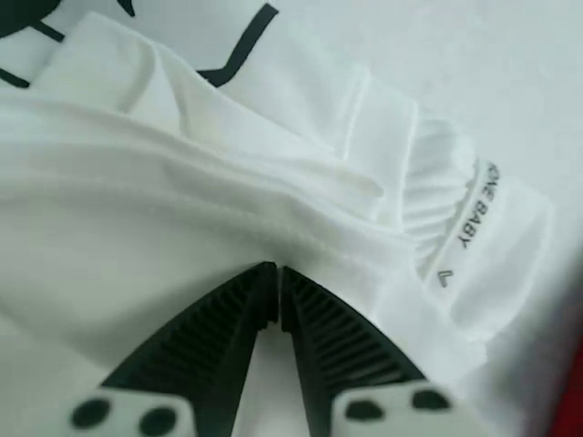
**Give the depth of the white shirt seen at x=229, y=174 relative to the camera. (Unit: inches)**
~5 in

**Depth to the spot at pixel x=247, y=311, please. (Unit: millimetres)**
~110 mm

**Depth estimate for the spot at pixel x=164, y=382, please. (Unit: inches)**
~3 in

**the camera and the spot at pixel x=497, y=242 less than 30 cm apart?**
yes

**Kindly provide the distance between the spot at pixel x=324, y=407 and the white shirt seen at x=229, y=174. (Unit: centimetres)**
~8 cm

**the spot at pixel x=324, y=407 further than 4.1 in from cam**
no

